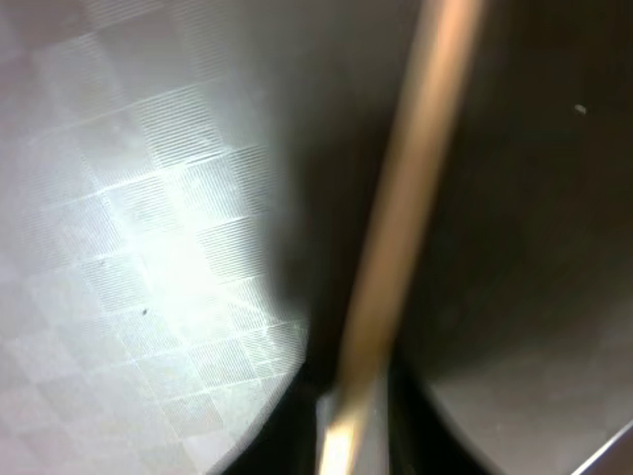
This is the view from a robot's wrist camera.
[request] What's the length of the vector from the spot at (70, 128) to the spot at (409, 31), in centimeters? Reply in plain English.
[reply] I get 6.1 cm.
[request] Out of the spot at (358, 71) and the spot at (86, 396), which is closer in? Reply in plain English.
[reply] Should be the spot at (358, 71).
[request] What distance separates the spot at (70, 128) from the camera, in centimeters? Reply in plain English.
[reply] I'd say 7.9 cm.
[request] How far is the spot at (371, 63) from where the picture was taken, in centimeters? Reply in plain English.
[reply] The camera is 7.1 cm from the spot at (371, 63).
[request] What's the distance to the spot at (603, 267) from the camera position, in centimeters? Reply in plain English.
[reply] It's roughly 8.1 cm from the lens.
